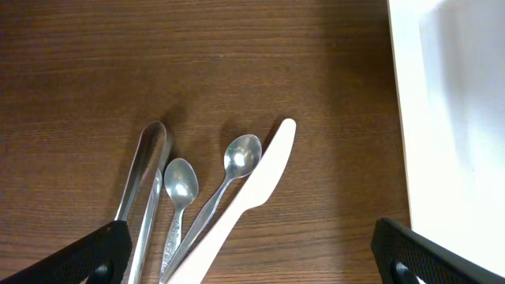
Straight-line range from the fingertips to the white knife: 11.3 cm.
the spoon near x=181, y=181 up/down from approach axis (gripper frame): 4.1 cm down.
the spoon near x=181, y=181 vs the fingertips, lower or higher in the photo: Higher.
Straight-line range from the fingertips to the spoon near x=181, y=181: 11.4 cm.
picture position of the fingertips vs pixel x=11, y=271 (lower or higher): Higher.
